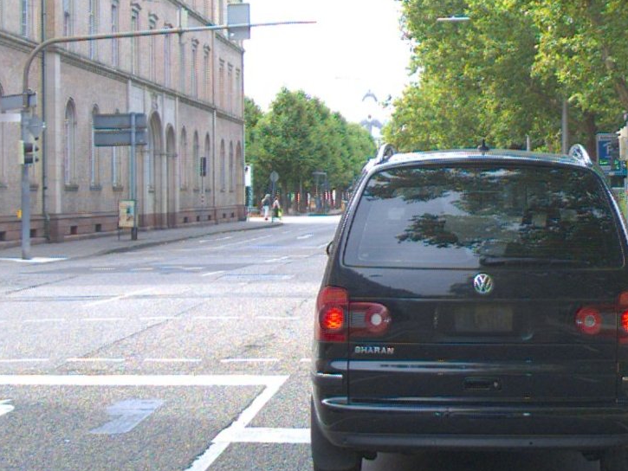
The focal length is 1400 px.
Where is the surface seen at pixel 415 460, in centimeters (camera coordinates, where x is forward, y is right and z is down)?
(674, 49, 103)

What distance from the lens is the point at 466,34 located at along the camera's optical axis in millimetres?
59806

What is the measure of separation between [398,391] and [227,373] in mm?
5660

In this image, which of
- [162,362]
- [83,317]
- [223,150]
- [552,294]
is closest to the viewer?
[552,294]

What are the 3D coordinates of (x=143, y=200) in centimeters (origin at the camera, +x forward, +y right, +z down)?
(5864, -695, -141)

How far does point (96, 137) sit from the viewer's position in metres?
51.6

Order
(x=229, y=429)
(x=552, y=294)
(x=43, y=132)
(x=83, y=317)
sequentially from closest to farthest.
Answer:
(x=552, y=294) → (x=229, y=429) → (x=83, y=317) → (x=43, y=132)

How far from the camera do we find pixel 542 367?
6.38 m

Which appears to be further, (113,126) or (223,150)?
(223,150)

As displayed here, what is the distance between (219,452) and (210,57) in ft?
219

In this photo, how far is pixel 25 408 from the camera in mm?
10293

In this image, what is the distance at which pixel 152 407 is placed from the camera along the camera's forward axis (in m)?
10.1

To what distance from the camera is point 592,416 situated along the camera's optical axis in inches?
249

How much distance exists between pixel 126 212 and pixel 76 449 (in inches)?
1612

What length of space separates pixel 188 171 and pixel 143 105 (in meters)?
9.83

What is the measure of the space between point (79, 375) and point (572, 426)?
21.5ft

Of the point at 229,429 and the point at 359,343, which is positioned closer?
the point at 359,343

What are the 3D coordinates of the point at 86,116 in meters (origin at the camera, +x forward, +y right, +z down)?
(49.49, -7.80, -3.94)

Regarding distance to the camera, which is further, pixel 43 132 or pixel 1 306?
pixel 43 132

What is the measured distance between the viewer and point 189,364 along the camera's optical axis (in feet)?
41.5

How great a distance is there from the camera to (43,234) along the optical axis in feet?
149

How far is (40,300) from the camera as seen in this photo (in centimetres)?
2083

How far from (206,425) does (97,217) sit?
41776 millimetres
